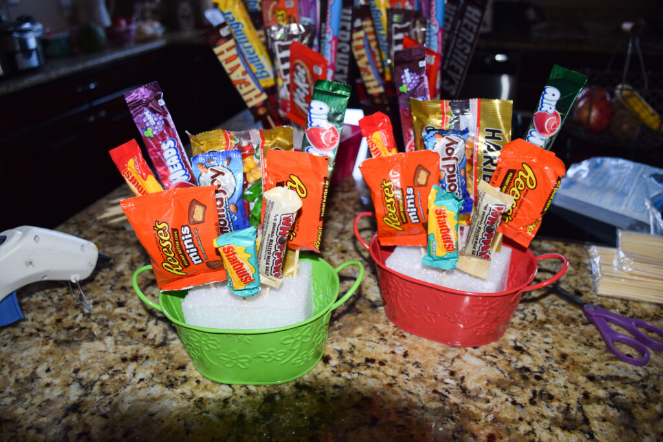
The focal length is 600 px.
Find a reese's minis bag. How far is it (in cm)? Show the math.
Position in the image: (178, 235)
Edges: (157, 193), (202, 283)
Size in the image = √((202 - 157)² + (283 - 193)²) = 101 px
Real size ≈ 10.9 cm
Depth = focal length · real size / size in the image = 600 · 10.9 / 101 = 64.8 cm
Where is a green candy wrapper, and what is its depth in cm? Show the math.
Position in the image: (325, 119)
Edges: (329, 176), (332, 81)
Size in the image = √((332 - 329)² + (176 - 81)²) = 95 px
Real size ≈ 10.7 cm
Depth = focal length · real size / size in the image = 600 · 10.7 / 95 = 67.6 cm
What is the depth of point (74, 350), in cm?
73.5
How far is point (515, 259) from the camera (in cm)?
77.3
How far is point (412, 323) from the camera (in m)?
0.738
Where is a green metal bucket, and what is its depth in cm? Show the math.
Position in the image: (261, 343)
Edges: (186, 347), (359, 285)
Size in the image = √((359 - 186)² + (347 - 285)²) = 184 px
Real size ≈ 20.4 cm
Depth = focal length · real size / size in the image = 600 · 20.4 / 184 = 66.5 cm
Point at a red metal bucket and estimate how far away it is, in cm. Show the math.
Position in the image: (453, 303)
Edges: (382, 298), (559, 277)
Size in the image = √((559 - 382)² + (298 - 277)²) = 178 px
Real size ≈ 21.1 cm
Depth = focal length · real size / size in the image = 600 · 21.1 / 178 = 71.1 cm
